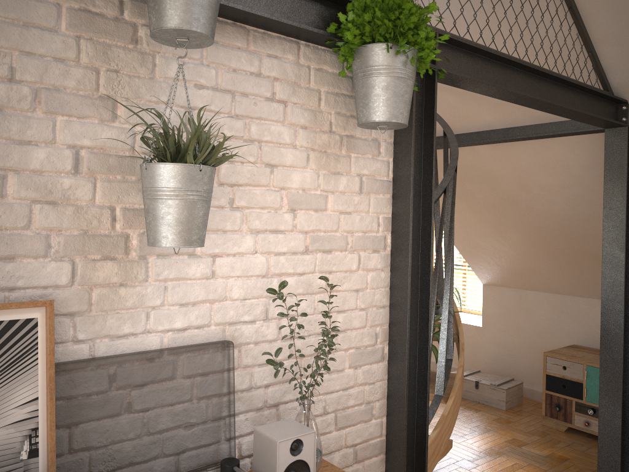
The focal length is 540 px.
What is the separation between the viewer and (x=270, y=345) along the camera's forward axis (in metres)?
1.77

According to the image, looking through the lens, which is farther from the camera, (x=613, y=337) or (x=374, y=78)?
(x=613, y=337)

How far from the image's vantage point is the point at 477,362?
19.6 feet

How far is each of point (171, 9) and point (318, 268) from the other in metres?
0.97

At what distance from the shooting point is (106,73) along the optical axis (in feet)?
4.71

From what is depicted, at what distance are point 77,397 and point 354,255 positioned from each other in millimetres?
1020

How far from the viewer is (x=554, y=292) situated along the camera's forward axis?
5307 mm

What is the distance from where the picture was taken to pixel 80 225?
1.40m

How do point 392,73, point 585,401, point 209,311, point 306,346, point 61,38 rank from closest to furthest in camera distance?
1. point 61,38
2. point 209,311
3. point 392,73
4. point 306,346
5. point 585,401

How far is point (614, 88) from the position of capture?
3216 mm

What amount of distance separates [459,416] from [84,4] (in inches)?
183

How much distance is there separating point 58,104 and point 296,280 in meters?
0.90

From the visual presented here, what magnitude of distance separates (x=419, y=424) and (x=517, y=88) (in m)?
1.59

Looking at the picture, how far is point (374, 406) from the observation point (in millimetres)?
2074

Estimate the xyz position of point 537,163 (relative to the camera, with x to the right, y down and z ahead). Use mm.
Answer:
(1661, -365, 4048)

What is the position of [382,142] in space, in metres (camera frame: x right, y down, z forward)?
(0.26, -0.27, 2.09)

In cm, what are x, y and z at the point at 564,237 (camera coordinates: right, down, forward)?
(209, 21, 456)

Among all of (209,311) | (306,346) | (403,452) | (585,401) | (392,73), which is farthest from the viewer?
(585,401)

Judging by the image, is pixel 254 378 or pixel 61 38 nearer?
pixel 61 38

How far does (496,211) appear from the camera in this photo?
479 centimetres

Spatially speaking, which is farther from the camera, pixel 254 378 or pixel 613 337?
pixel 613 337

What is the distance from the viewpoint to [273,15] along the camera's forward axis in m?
1.72

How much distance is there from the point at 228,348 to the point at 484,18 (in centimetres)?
265
